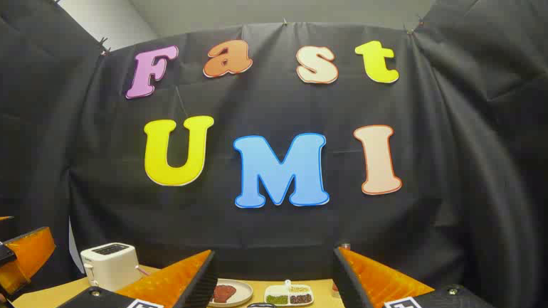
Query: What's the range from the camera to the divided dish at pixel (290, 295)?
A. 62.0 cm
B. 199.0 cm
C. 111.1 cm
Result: A. 62.0 cm
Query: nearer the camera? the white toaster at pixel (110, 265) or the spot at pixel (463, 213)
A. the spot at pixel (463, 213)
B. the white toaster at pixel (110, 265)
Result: B. the white toaster at pixel (110, 265)
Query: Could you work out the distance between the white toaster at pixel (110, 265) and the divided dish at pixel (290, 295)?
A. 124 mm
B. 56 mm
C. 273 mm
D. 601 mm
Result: D. 601 mm
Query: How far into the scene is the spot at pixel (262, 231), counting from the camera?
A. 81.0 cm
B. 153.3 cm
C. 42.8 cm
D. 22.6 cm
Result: A. 81.0 cm
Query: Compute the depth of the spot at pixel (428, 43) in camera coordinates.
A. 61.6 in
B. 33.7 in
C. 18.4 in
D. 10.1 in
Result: B. 33.7 in
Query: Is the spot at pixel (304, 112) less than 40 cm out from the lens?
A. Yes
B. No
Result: B. No
